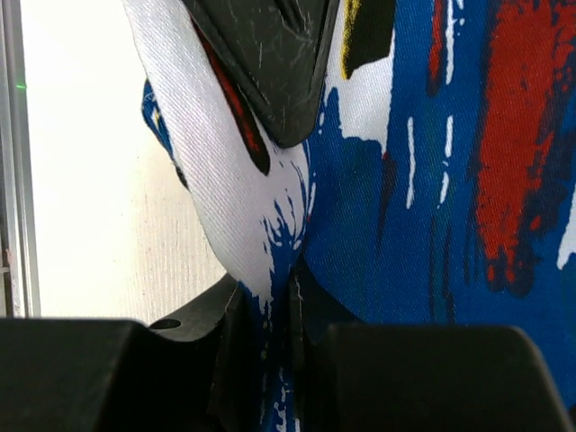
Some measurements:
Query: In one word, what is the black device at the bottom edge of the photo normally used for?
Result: Gripping
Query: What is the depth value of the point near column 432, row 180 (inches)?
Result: 5.2 inches, roughly.
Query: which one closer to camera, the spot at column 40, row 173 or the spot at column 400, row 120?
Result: The spot at column 400, row 120, by the look of it.
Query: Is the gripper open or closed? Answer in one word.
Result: Closed
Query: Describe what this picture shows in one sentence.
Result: A close-up of black gripper fingers pinching a blue, white and red patterned cloth, with another dark object touching the cloth at the top and a pale surface behind.
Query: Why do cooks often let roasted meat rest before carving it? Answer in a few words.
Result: To keep it juicy
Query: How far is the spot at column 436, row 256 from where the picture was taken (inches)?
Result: About 5.3 inches from the camera.
